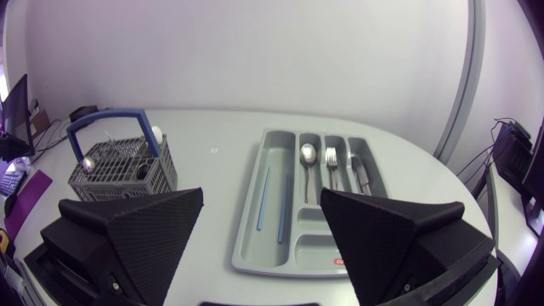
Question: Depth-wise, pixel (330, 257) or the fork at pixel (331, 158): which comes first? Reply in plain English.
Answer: Measured from the camera, the closer of pixel (330, 257) and the fork at pixel (331, 158) is pixel (330, 257).

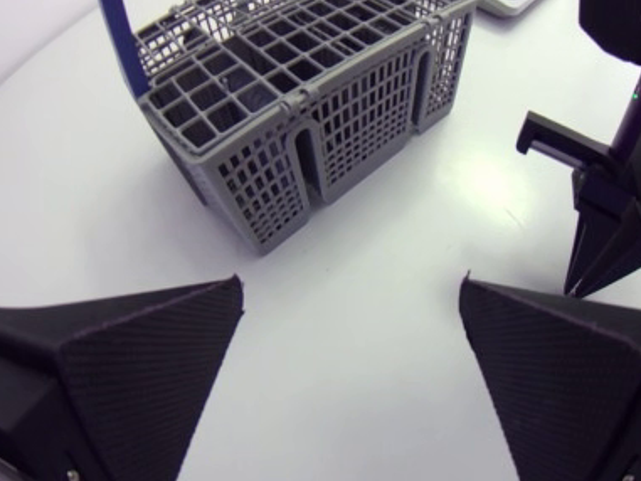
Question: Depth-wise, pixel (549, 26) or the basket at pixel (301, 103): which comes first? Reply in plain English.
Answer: Measured from the camera, the closer of pixel (549, 26) and the basket at pixel (301, 103) is the basket at pixel (301, 103).

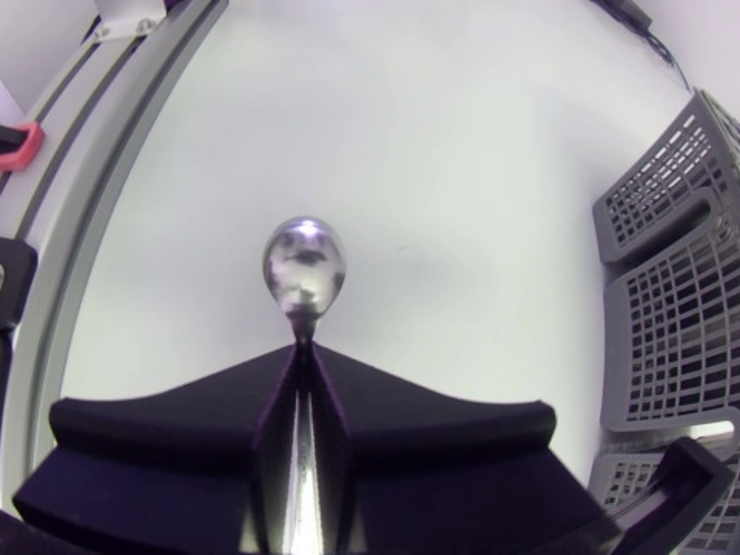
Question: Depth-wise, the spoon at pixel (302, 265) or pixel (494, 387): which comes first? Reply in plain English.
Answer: Measured from the camera, the closer of the spoon at pixel (302, 265) and pixel (494, 387) is the spoon at pixel (302, 265).

